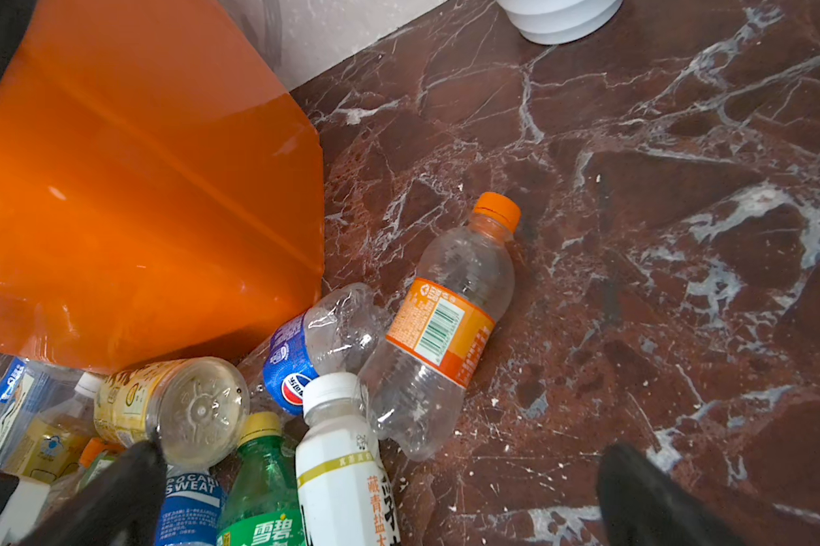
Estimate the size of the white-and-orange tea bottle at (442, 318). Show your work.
Actual size ≈ 15.6 cm
Opposite edges: (390, 438), (498, 194)
Apparent size = √((498 − 390)² + (438 − 194)²) = 267 px
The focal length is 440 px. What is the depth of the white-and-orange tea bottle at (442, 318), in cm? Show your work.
Distance from the camera = focal length × actual size ÷ apparent size = 440 × 15.6 ÷ 267 = 25.7 cm
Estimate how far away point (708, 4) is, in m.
0.332
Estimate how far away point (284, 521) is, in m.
0.256
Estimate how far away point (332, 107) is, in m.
0.510
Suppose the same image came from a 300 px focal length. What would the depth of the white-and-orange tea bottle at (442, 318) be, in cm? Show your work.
Distance from the camera = focal length × actual size ÷ apparent size = 300 × 15.6 ÷ 267 = 17.5 cm
